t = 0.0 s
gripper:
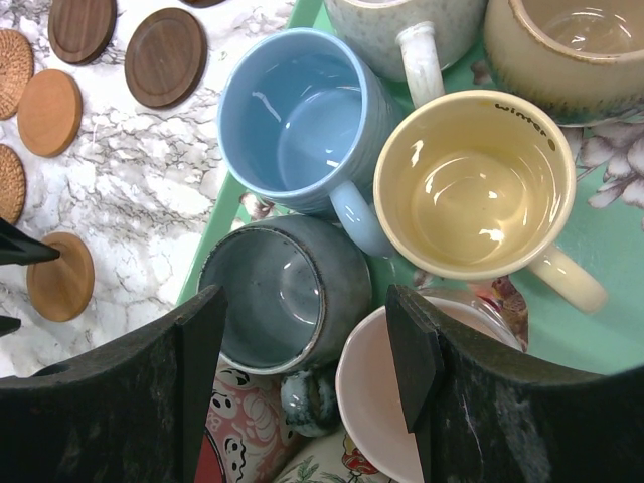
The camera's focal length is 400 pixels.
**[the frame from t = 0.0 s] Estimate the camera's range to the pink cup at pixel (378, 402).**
202 millimeters

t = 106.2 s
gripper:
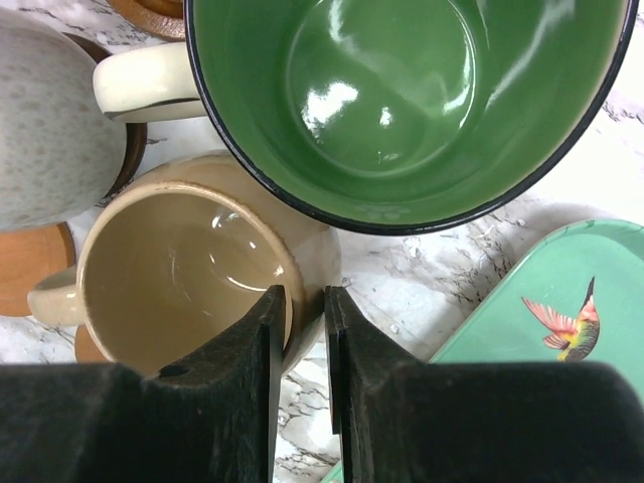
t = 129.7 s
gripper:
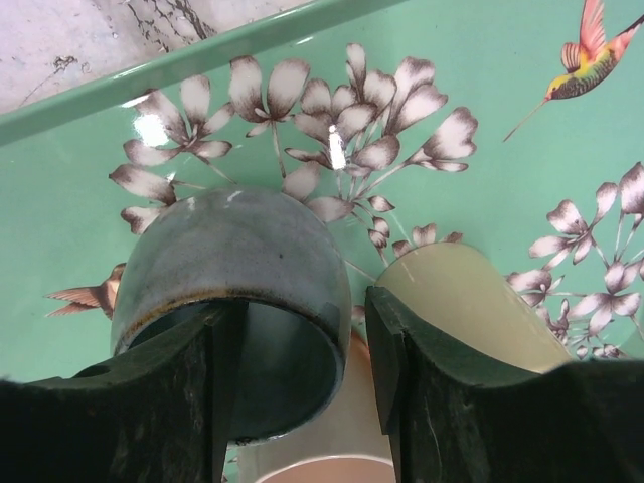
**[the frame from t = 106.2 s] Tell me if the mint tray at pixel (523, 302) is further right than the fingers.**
yes

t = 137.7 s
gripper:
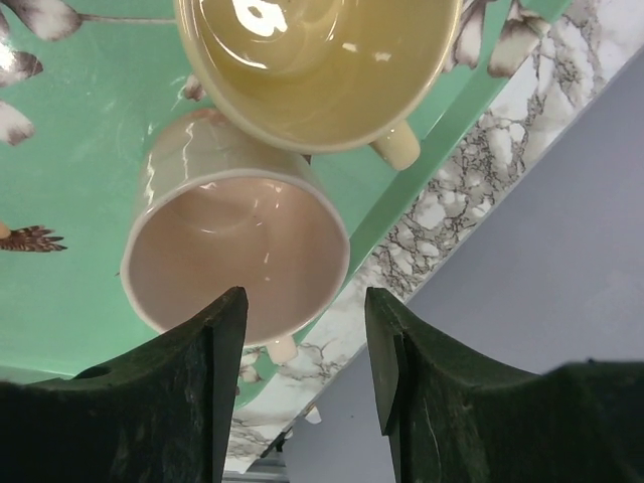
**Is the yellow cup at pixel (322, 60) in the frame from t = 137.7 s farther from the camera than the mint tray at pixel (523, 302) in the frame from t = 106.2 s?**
no

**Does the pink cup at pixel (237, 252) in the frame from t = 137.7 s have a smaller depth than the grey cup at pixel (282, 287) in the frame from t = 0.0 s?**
yes

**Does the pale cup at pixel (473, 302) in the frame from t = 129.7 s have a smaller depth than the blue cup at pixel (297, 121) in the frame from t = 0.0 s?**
yes

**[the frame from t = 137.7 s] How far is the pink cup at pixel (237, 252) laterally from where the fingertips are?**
left 42 millimeters

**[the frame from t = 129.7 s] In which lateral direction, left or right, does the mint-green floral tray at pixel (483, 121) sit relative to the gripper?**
right

